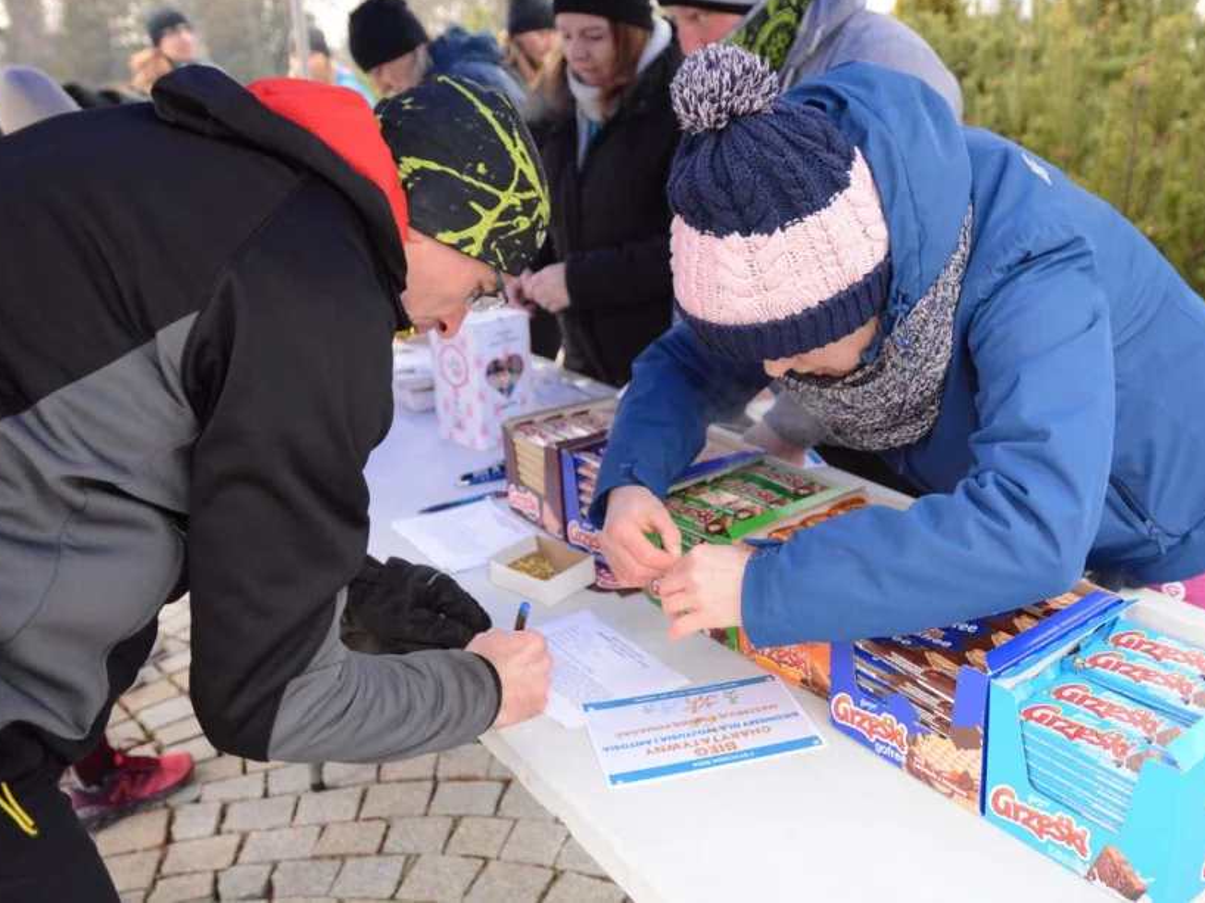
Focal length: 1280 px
Prompt: Sanity check: how long is the knit pom-pom hat at column 769, row 215 really? Tell me briefly.
Response: Somewhere around 0.28m.

Prompt: Not the length, the width: how wide is the knit pom-pom hat at column 769, row 215? Tell me briefly.
Response: That'd be about 0.19m.

Prompt: Along the viewing direction, how far away is the black glove at column 408, row 609? Tell me briefly.
Response: Close to 1.41m.

Prompt: What's the distance to the grey knit scarf from the camera position? Tell me briefly.
Response: Somewhere near 1.25m.

Prompt: Does the cardboard display box at column 971, row 685 fit in 0.3m of space side to side? Write 1 for yes and 0 for no.
Response: 1

Prompt: how wide the black glove at column 408, row 609 is? Tell me briefly.
Response: Just about 0.10m.

